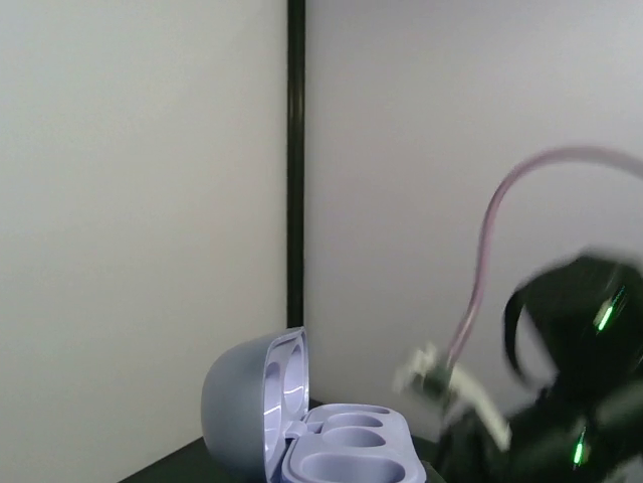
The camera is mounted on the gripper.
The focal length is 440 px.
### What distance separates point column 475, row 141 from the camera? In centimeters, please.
Looks like 74.0 centimeters.

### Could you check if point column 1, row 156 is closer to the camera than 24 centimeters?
No

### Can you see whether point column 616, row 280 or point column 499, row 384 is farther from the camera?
I think point column 499, row 384.

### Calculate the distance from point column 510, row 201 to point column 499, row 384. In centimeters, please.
My estimate is 32.2 centimeters.

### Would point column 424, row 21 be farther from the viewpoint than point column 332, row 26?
No

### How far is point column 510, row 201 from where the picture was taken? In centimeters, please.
It's about 71.5 centimeters away.

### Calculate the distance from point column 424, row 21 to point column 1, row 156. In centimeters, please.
About 67.7 centimeters, straight-line.

